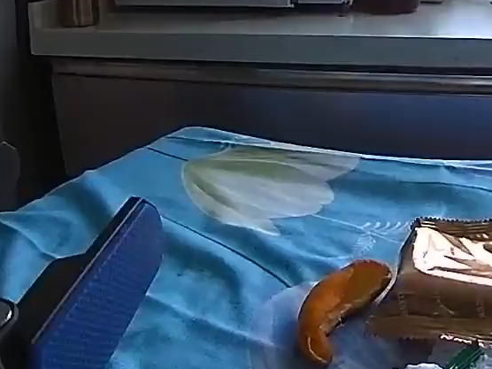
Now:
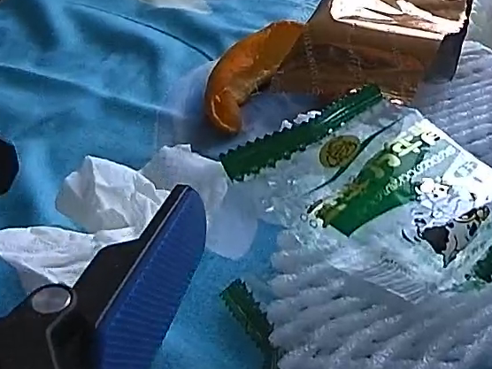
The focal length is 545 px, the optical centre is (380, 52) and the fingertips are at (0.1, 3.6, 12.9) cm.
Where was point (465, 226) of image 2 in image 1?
out of view
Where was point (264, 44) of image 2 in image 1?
[348, 283]
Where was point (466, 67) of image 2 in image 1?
out of view
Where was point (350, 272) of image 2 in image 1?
out of view
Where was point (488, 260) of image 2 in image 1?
out of view
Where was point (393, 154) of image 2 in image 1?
out of view
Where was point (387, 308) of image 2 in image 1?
out of view
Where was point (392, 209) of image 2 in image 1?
out of view
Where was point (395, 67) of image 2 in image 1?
[479, 315]
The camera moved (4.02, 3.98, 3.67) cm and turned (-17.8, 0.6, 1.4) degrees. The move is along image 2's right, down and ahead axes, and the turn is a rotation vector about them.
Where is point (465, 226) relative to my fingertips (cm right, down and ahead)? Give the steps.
Same point in image 1: out of view, so can't triangulate
Depth ≈ 12.4 cm
Right of the camera ≈ 2.0 cm
Down from the camera ≈ 4.1 cm
Offset = (right, down, depth) − fingertips = (2.0, 4.1, 12.4) − (0.1, 3.6, 12.9) = (1.9, 0.5, -0.5) cm
Would closing now pinch that exact spot? yes
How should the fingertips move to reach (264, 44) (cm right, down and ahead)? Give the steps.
Same point in image 1: (348, 283)
Lens distortion: noticeable, but triangulation still works here
Without the rotation = (348, 283) rotated by (17.8, -0.6, -1.4) degrees = (348, 102)
Shift in x = 348 − 264 = 84 px
Pixels from centre = 348 − 380 = -32 px
Depth = (focal length × move right − pixels from centre × move ahead) / shift = (545 × 4.02 − (-32) × 3.67) / 84 = (2190.9 − (-117.44)) / 84 = 2308.34 / 84 = 27.5 cm
Right of the camera = (x − centre x) × depth / focal length = (264 − 380) × 27.5 / 545 = -5.9 cm
Down from the camera = (y − centre y) × depth / focal length = (44 − 52) × 27.5 / 545 = -0.4 cm
Offset = (right, down, depth) − fingertips = (-5.9, -0.4, 27.5) − (0.1, 3.6, 12.9) = (-6.0, -4.0, 14.6) cm
Would closing now pinch that exact spot? no
